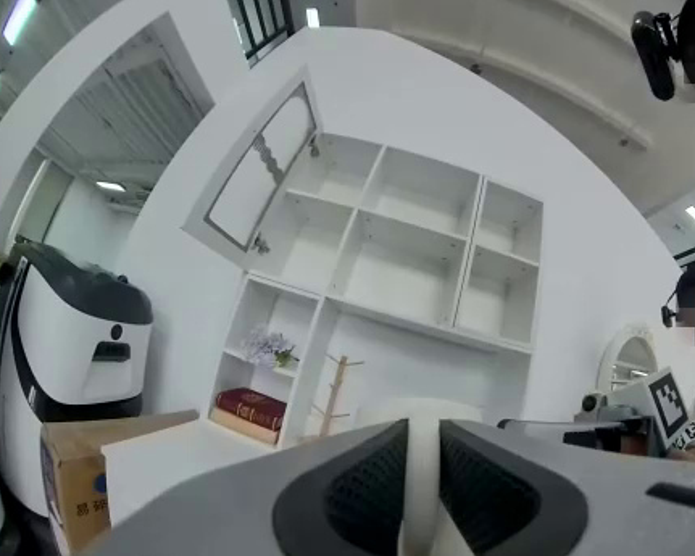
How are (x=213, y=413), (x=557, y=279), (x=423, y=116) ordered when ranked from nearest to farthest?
(x=213, y=413) → (x=557, y=279) → (x=423, y=116)

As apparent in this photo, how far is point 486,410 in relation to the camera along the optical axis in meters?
0.738

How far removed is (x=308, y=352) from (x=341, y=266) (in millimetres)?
296

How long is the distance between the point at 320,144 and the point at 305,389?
93.2 centimetres

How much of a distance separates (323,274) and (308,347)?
378mm

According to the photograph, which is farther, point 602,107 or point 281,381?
point 602,107

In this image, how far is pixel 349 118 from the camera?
1.313 m

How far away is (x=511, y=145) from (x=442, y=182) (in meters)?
0.696

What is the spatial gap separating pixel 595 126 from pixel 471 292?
5.063 m

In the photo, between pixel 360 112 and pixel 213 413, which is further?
pixel 360 112

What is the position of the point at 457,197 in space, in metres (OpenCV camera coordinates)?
(0.466, -0.371, 0.984)

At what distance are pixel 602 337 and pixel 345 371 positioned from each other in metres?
1.224

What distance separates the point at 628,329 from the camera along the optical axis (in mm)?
671

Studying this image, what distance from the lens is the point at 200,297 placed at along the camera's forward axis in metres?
1.099

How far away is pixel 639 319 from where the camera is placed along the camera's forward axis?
69.8cm

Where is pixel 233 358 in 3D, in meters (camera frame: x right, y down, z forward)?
(-0.395, 0.259, 0.799)

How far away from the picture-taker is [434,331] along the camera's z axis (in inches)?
28.59

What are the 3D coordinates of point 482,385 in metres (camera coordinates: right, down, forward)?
(0.509, 0.422, 0.780)

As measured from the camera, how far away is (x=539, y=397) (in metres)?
0.717

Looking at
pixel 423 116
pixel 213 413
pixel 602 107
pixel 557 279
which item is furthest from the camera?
pixel 602 107

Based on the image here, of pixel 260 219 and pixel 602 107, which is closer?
pixel 260 219

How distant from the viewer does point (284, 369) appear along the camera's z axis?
704mm

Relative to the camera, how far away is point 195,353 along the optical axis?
102.0cm
